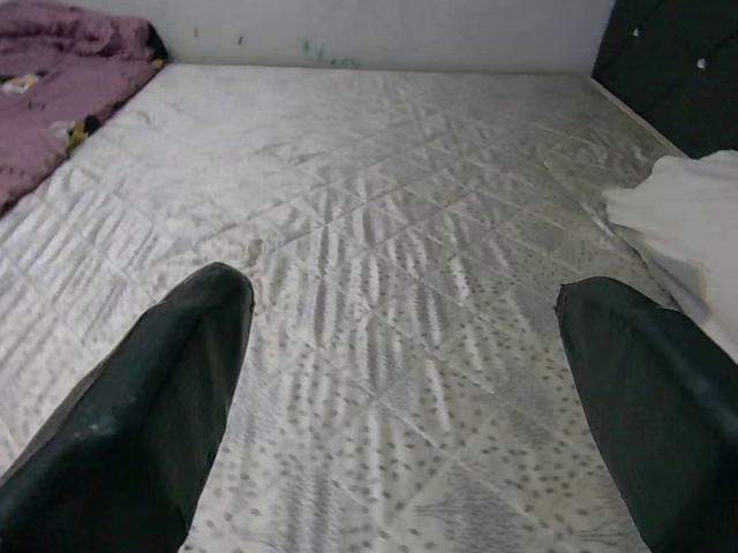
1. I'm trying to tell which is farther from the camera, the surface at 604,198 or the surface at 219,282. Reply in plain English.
It would be the surface at 604,198.
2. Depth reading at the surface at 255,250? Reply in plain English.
Estimated at 73.8 cm.
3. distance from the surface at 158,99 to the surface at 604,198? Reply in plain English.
Somewhere around 104.7 cm.
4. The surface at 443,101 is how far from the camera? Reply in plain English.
The depth is 124.3 cm.
